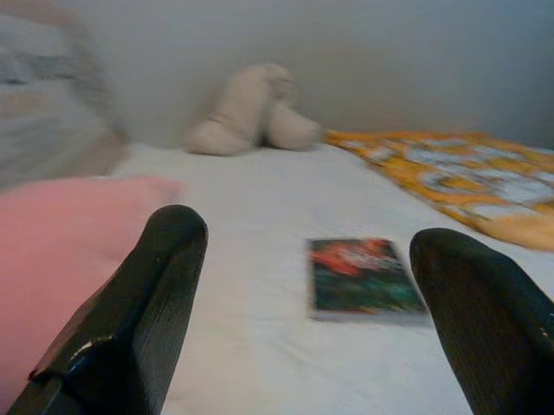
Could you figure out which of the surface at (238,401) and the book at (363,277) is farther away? The book at (363,277).
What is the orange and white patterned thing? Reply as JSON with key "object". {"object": "cloth"}
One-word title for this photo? Bed
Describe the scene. Two dark gripper fingers reach over a white sheet, with a dark, book-like item with a red and green cover lying between them. A pink item is on the left, a beige stuffed-looking object sits at the back, and an orange and white patterned cloth is on the right. The picture is rather blurry, with a plain pale wall behind.
